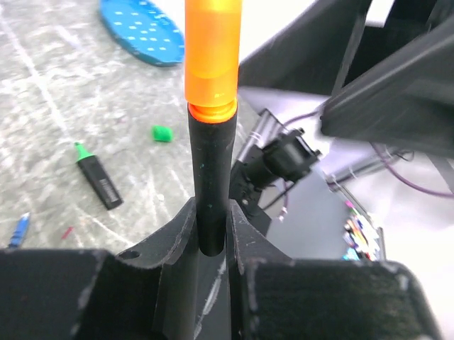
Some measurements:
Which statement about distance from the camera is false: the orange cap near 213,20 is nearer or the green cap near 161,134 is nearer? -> The green cap is nearer
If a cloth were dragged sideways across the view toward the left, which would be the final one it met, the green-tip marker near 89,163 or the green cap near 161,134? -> The green-tip marker
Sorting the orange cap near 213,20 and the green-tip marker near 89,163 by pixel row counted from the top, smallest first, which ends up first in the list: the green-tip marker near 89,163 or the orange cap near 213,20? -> The orange cap
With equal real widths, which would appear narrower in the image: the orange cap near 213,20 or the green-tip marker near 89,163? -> The green-tip marker
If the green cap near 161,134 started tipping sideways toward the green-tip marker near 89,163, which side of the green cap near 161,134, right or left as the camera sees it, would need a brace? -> Left
